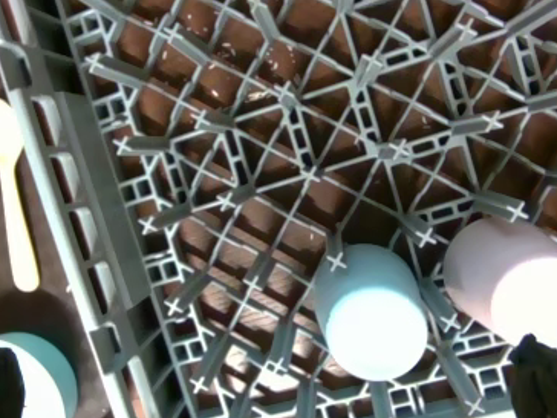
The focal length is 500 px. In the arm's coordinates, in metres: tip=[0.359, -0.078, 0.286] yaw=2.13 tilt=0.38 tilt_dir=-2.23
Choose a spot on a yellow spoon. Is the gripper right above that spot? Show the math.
Yellow spoon: at (2, 129)
Spot straight below the gripper: (310, 226)
Offset right in the picture ≈ -0.251 m
Offset up in the picture ≈ 0.074 m
Picture right, in the arm's axes = (cos(yaw), sin(yaw)) = (cos(2.13), sin(2.13)) = (-0.531, 0.848)
Picture up, in the arm's axes = (-sin(yaw), cos(yaw)) = (-0.848, -0.531)
Move = offset right × picture right + offset up × picture up = -0.251 × (-0.531, 0.848) + 0.074 × (-0.848, -0.531) = (0.071, -0.252) m
New position = tip + move = (0.359, -0.078) + (0.071, -0.252) = (0.430, -0.330) m
Distance to move = √(0.071² + (-0.252)²) = 0.262 m
Lined up (within 0.02 m)? 0.262 ≥ 0.02, so no
